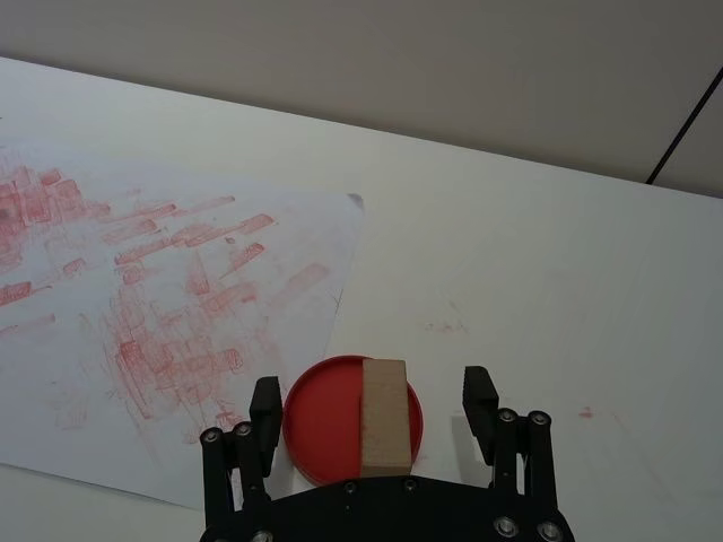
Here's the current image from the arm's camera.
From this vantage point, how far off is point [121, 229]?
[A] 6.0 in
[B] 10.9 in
[B]
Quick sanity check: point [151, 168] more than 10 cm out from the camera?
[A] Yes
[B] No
[A]
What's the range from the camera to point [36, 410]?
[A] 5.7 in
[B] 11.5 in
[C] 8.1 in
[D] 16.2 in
[C]
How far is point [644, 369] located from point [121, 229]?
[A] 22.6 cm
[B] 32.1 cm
[B]
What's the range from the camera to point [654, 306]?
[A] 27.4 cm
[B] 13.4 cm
[A]
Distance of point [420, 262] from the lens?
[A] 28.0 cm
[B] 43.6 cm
[A]
